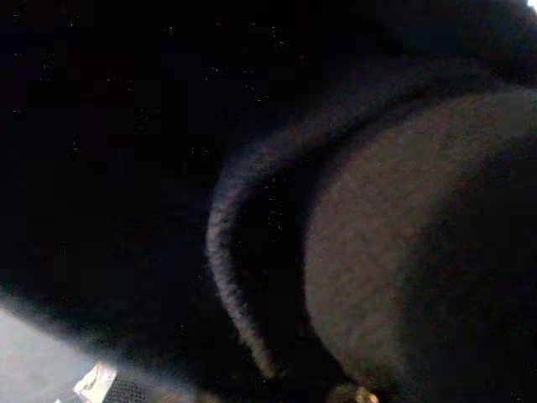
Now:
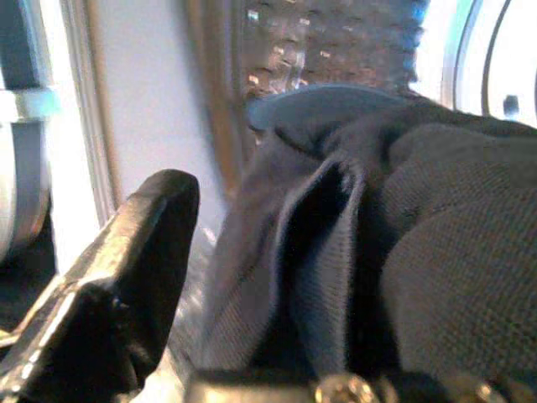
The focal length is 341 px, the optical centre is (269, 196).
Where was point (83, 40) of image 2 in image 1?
out of view
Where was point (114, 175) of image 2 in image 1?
out of view
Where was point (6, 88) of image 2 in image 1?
out of view
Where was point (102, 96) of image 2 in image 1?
out of view
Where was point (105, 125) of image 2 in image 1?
out of view
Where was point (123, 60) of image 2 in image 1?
out of view
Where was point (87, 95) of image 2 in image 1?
out of view
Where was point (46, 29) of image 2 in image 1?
out of view
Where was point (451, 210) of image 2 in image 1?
moved
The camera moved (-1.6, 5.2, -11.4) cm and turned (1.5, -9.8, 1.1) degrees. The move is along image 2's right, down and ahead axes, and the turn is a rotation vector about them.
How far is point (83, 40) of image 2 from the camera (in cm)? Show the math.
Match in image 1: out of view, so can't triangulate
Depth by eye ≈ 19.0 cm
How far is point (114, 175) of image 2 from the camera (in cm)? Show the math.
Match in image 1: out of view, so can't triangulate
Depth by eye ≈ 20.4 cm
